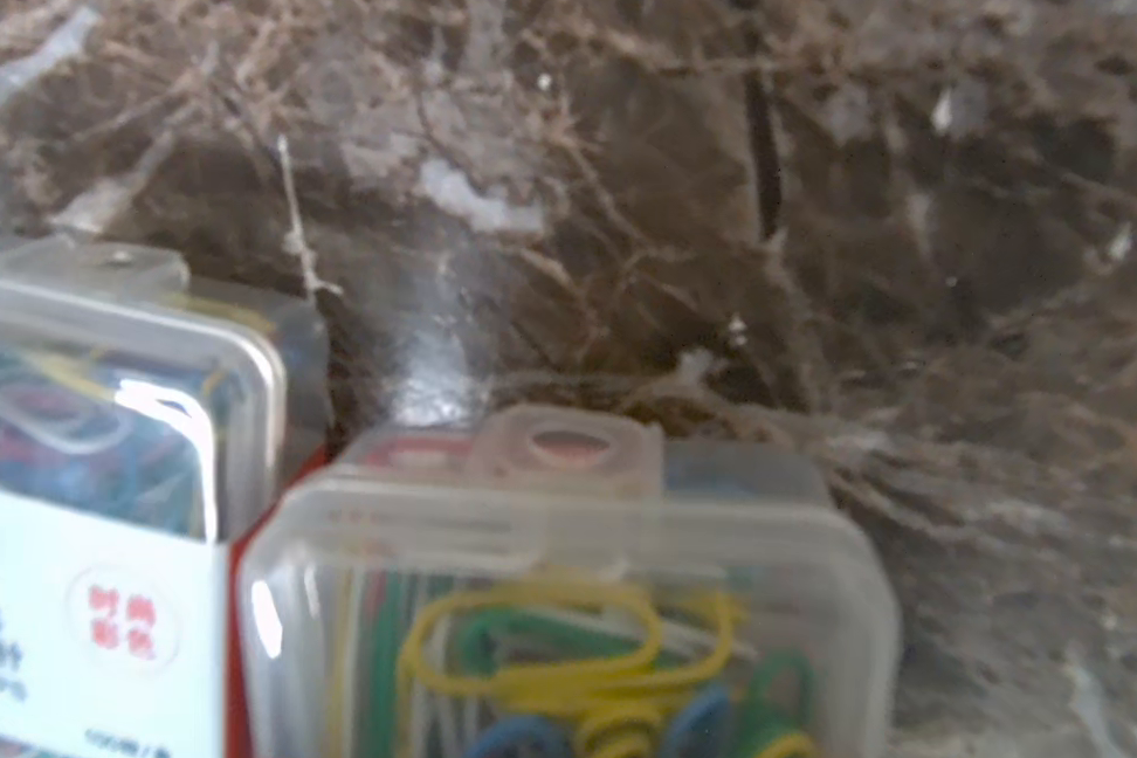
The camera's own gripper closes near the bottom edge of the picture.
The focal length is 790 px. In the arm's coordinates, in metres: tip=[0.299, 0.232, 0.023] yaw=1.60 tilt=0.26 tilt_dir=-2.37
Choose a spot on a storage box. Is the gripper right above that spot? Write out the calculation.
Storage box: at (601, 749)
Spot straight below the gripper: (583, 664)
Error right in the picture ≈ 0.008 m
Error up in the picture ≈ 0.027 m (as if seen from straight overhead; perspective puts the point's pixel below the landing spot)
Picture right, in the arm's axes = (cos(yaw), sin(yaw)) = (cos(1.60), sin(1.60)) = (-0.029, 1.000)
Picture up, in the arm's axes = (-sin(yaw), cos(yaw)) = (-1.000, -0.029)
Move = error right * picture right + error up * picture up = 0.008 * (-0.029, 1.000) + 0.027 * (-1.000, -0.029) = (-0.027, 0.007) m
Target = tip + move = (0.299, 0.232) + (-0.027, 0.007) = (0.272, 0.239) m
Length of the move = sqrt((-0.027)^2 + 0.007^2) = 0.028 m
Lined up (within 0.02 m)? 0.028 >= 0.02, so no
